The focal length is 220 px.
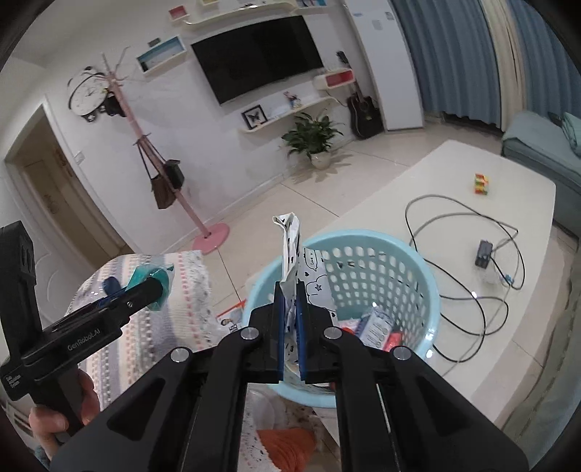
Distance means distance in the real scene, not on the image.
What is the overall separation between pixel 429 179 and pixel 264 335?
0.921m

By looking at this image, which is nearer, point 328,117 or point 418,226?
point 418,226

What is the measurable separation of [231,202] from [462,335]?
1.928 m

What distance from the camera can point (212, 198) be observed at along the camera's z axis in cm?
186.2

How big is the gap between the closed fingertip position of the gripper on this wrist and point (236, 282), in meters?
1.265

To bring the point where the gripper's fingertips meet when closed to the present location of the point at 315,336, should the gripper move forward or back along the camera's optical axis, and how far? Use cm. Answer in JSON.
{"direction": "back", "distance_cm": 4.9}

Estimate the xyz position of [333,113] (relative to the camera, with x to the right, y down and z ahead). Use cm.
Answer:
(44.0, -123.9, 199.1)

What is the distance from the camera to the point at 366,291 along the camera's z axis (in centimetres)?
41.3

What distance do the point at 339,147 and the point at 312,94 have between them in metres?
0.647

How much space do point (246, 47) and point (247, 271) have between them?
1.746 metres

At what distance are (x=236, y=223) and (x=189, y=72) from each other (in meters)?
1.342

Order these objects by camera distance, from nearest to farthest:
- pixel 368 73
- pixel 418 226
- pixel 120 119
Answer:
pixel 418 226 < pixel 120 119 < pixel 368 73

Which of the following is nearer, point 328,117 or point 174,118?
point 174,118

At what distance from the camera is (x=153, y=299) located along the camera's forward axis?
15.4cm

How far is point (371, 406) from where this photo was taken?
0.145 ft

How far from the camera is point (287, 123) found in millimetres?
1851

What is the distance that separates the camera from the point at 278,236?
4.912 ft

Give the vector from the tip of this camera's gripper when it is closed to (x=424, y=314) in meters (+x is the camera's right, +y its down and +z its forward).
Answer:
(0.170, 0.063, 0.107)

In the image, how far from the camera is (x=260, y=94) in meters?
1.622

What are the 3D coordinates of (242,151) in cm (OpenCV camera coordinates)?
(-40.7, -72.8, 179.4)

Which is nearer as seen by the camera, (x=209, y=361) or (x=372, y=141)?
(x=209, y=361)

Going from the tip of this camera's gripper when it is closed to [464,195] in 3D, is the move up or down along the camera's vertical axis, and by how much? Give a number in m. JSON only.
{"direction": "up", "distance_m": 0.184}

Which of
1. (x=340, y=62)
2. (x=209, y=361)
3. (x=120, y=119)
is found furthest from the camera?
(x=340, y=62)

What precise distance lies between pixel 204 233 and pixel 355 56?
2.379 meters

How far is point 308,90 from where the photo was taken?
1.783 metres

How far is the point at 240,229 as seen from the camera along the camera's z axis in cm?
174.3

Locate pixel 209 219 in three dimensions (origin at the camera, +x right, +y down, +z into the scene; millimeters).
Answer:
(-729, -155, 1935)
